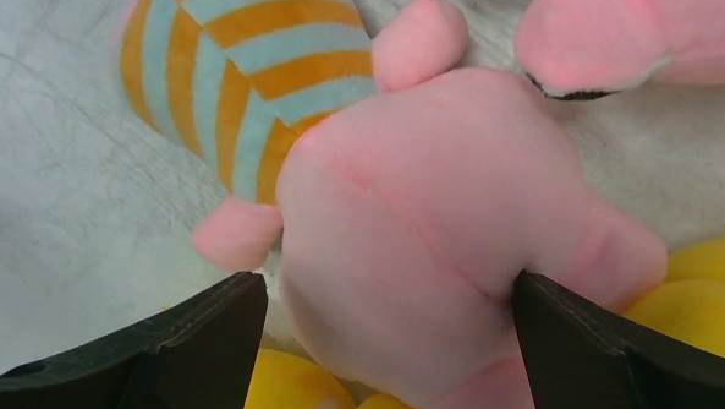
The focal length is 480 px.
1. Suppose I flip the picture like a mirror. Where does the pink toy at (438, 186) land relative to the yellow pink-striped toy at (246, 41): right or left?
left
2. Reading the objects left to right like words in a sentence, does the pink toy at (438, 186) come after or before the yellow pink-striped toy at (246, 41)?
after
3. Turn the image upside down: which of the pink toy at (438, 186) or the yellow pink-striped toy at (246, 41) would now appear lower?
the yellow pink-striped toy
